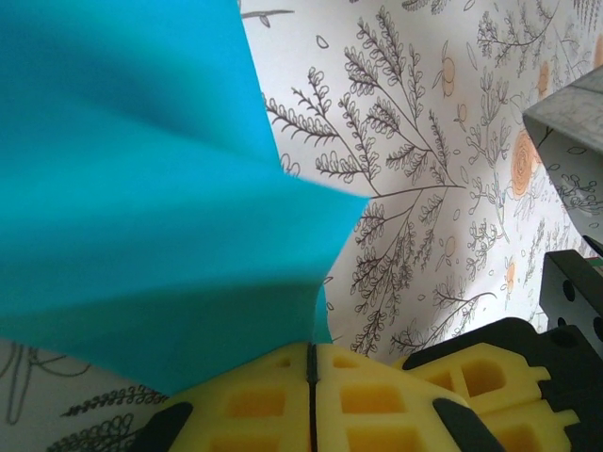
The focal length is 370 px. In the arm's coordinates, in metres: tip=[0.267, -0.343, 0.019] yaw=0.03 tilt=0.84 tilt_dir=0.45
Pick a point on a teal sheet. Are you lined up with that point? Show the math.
Teal sheet: at (166, 258)
Where the gripper would land, going straight down: (305, 357)
Gap right in the image ≈ -0.036 m
Gap up in the image ≈ 0.033 m
Image right, in the arm's axes = (cos(yaw), sin(yaw)) = (cos(0.03), sin(0.03)) = (1.000, 0.030)
Image up, in the arm's axes = (-sin(yaw), cos(yaw)) = (-0.030, 1.000)
Move = gap right * image right + gap up * image up = -0.036 * (1.000, 0.030) + 0.033 * (-0.030, 1.000) = (-0.037, 0.032) m
Goal = tip + move = (0.267, -0.343) + (-0.037, 0.032) = (0.230, -0.311) m
Distance to move = sqrt((-0.037)^2 + 0.032^2) = 0.049 m
Lined up (within 0.02 m)? 0.049 >= 0.02, so no
